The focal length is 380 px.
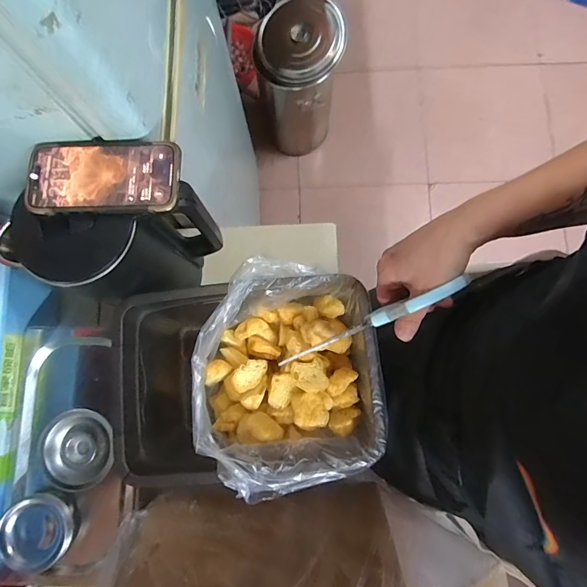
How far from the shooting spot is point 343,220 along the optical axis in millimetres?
1505

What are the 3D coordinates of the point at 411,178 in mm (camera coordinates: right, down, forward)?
(456, -443, 1456)

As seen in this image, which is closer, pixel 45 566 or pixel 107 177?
pixel 107 177

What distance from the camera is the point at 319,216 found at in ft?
4.88

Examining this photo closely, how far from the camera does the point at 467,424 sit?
1.059 feet

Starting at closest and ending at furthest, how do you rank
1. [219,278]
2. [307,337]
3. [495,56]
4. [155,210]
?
[155,210], [307,337], [219,278], [495,56]

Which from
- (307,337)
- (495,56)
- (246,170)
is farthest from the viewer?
(495,56)

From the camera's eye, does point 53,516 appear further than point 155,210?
Yes

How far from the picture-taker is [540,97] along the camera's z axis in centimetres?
148.2

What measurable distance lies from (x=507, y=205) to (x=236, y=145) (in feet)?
3.75

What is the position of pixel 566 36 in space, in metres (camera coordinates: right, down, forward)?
(1.089, -1.027, 1.510)

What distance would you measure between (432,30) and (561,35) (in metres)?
0.50

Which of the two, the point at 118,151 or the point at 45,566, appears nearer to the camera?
the point at 118,151

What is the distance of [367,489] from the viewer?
1.553 feet

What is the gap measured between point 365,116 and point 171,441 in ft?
4.54

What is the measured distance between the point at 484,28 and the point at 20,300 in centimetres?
193.4

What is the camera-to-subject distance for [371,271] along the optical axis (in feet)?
5.16

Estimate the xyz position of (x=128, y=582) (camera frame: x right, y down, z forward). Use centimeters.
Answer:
(-17.1, 30.0, 39.3)

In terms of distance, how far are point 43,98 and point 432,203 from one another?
139.4 cm

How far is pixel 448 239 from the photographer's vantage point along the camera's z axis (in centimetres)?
36.0

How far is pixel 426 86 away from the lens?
58.20 inches

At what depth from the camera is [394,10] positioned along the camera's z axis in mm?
1609

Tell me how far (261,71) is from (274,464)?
43.90 inches
